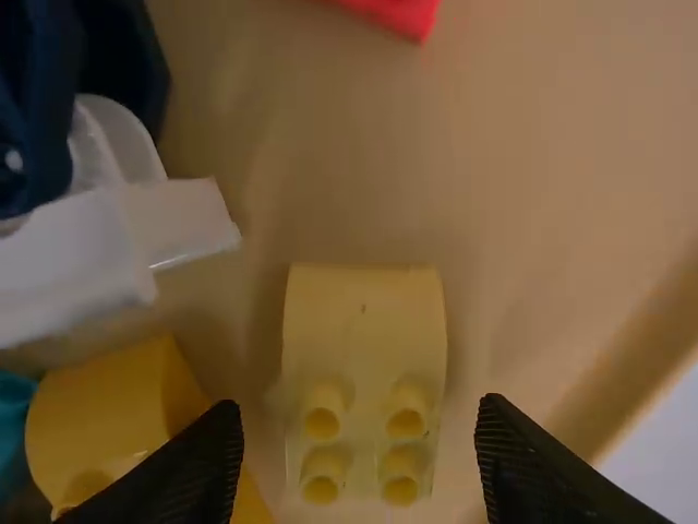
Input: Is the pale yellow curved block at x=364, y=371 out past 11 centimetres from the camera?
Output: no
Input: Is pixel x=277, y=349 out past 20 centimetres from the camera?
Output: no
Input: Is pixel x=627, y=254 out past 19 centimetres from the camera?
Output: no
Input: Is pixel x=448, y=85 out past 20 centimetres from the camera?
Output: no
